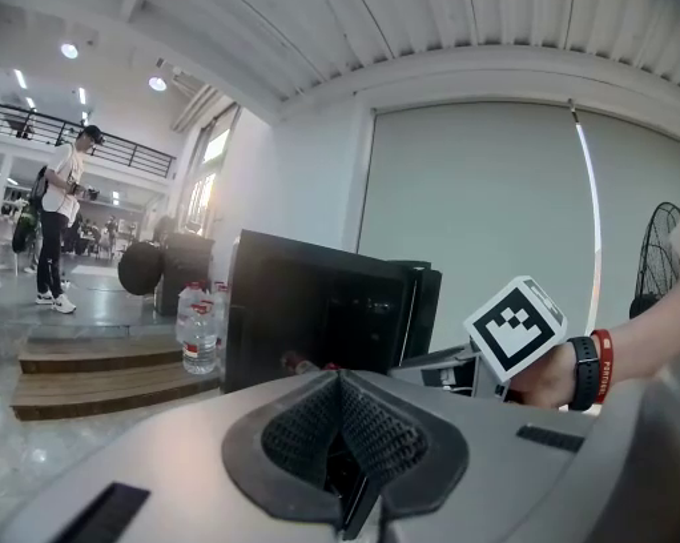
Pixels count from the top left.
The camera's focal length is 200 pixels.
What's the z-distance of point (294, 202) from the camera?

around 185.3 centimetres

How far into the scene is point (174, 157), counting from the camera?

around 474.0 centimetres

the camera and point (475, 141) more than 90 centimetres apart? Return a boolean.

true

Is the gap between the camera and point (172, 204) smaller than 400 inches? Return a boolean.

true

